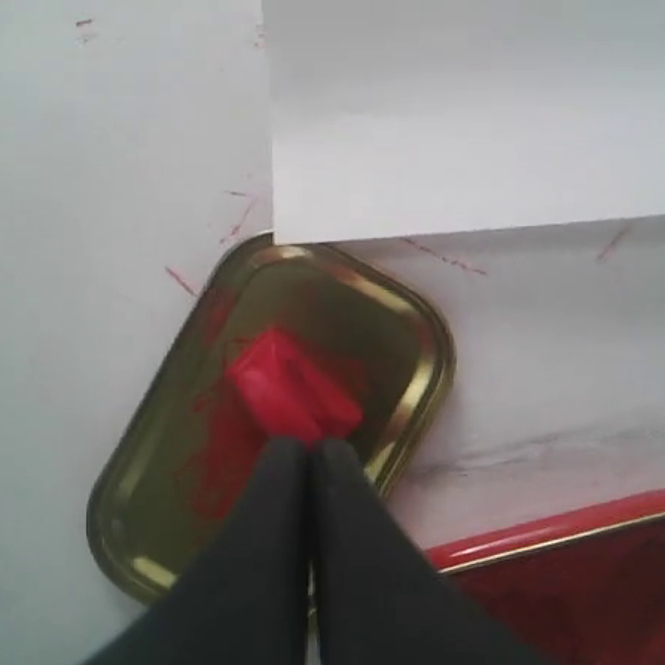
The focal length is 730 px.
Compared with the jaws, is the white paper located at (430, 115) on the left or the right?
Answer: Right
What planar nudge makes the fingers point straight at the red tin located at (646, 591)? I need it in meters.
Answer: Right: 0.107 metres and down: 0.085 metres
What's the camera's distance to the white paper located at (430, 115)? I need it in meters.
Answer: Approx. 0.244 metres
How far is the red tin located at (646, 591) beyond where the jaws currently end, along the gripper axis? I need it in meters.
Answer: Approx. 0.084 metres
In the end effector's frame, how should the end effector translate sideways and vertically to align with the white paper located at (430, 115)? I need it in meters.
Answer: Right: 0.044 metres and up: 0.053 metres
